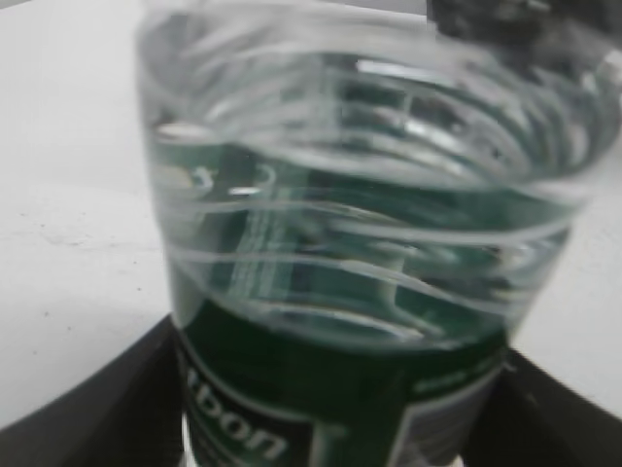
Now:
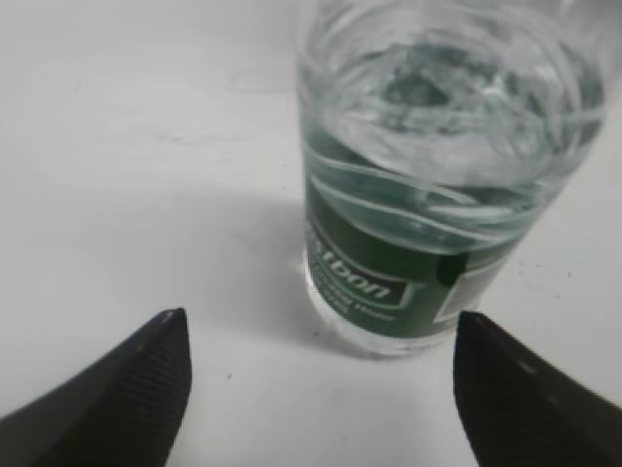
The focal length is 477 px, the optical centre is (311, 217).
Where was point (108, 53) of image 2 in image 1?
[13, 145]
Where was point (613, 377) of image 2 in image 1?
out of view
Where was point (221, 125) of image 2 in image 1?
[121, 223]
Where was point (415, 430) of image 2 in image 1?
out of view
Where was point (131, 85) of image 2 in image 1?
[26, 176]
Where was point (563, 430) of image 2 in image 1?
on the gripper
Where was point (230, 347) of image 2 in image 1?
out of view
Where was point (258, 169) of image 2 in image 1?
[153, 276]
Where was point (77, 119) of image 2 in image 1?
out of view
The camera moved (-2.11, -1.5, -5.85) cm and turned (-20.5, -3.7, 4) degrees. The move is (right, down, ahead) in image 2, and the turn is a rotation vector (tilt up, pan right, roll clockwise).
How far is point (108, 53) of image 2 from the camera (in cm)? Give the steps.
In image 1: (13, 145)
Lens distortion: small
Corrected for the turn = (13, 145) rotated by (20.5, 3.7, -4) degrees = (12, -18)
Parallax in x = 12 − 108 = -96 px
Pixels from centre = 12 − 311 = -299 px
Depth = (focal length × move right − pixels from centre × move ahead) / parallax = (477 × (-2.11) − (-299) × (-5.85)) / (-96) = (-1006.47 − 1749.15) / (-96) = -2755.62 / (-96) = 28.7 cm
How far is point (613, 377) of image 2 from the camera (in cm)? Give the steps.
In image 1: out of view, so can't triangulate
Estimated depth ≈ 17.5 cm
